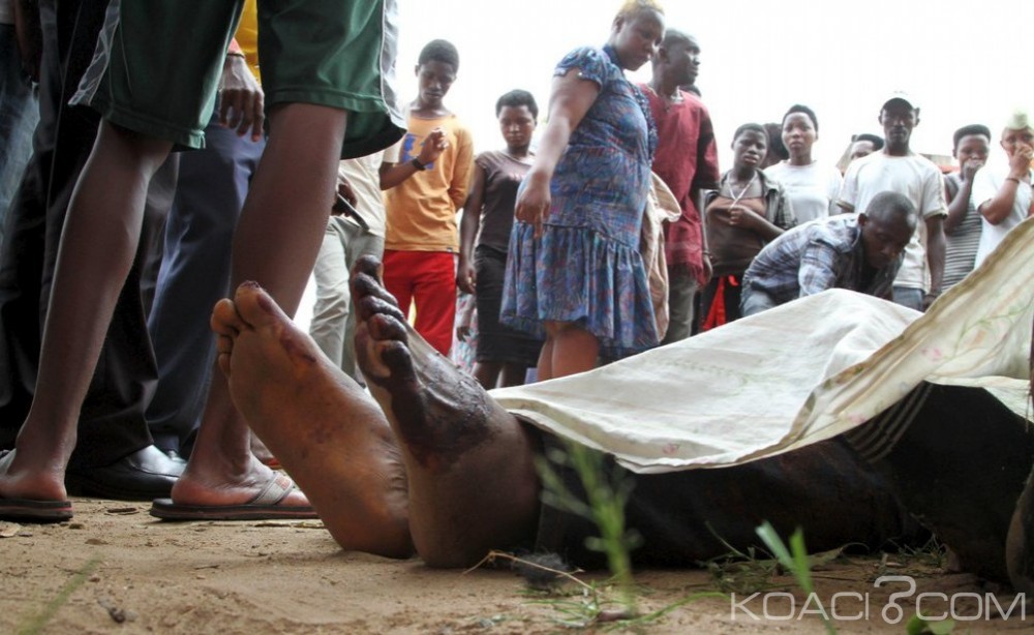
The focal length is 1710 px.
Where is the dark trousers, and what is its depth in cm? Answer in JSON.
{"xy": [196, 279], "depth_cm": 409.7}
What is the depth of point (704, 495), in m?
2.963
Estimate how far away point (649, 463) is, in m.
2.913
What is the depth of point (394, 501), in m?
3.048
